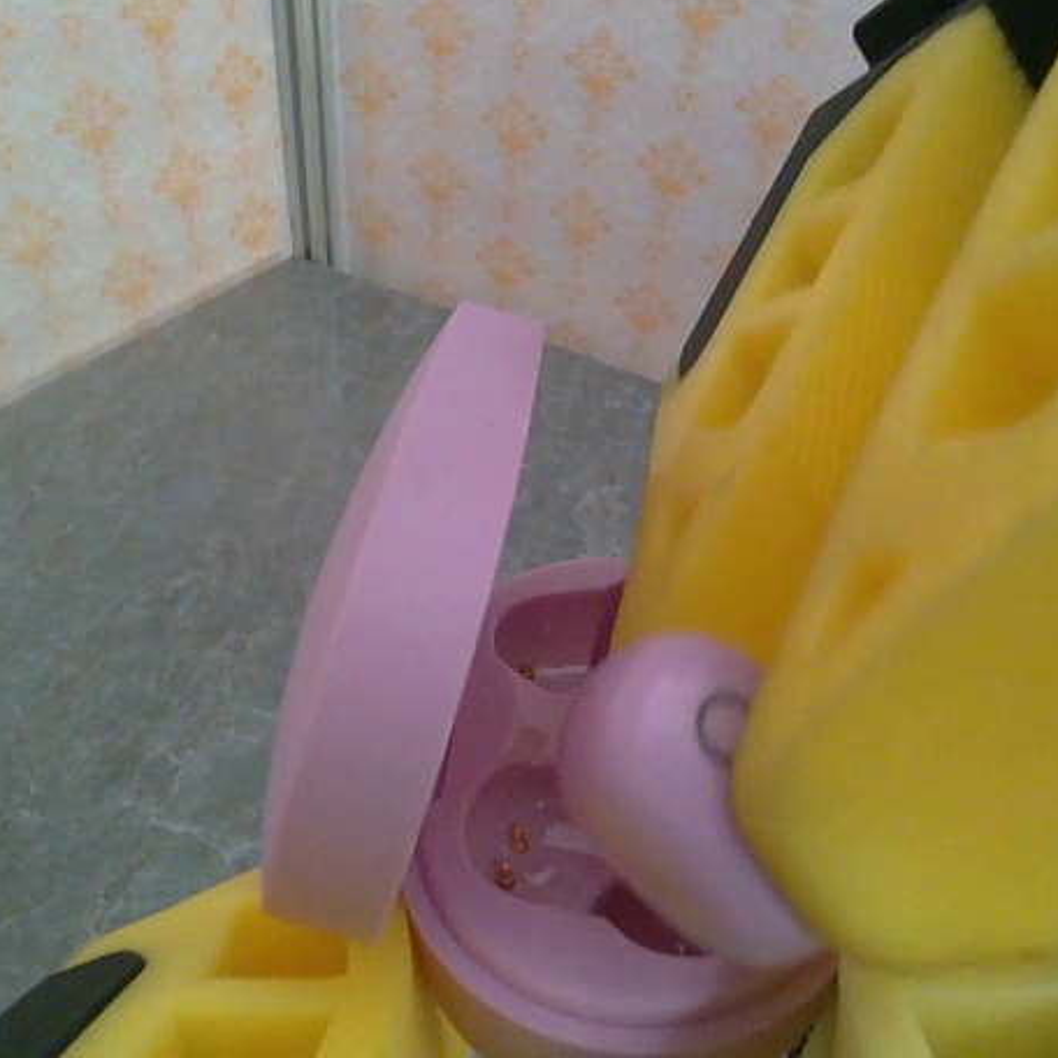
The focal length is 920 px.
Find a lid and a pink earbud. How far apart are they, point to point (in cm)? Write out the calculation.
Lid: pixel (395, 616), depth ~ 5.1 cm
Pink earbud: pixel (653, 732), depth ~ 5.3 cm
Gap in the image plane ~ 1.6 cm
Depth gap = 5.3 - 5.1 = 0.2 cm
Total distance = sqrt(gap in the image plane**2 + depth gap**2) = sqrt(1.6**2 + 0.2**2) = 1.6 cm
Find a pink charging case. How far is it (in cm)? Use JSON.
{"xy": [430, 697], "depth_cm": 5.0}
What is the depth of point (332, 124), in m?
0.814
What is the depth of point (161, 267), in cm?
74.1
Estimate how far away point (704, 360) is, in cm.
8.4
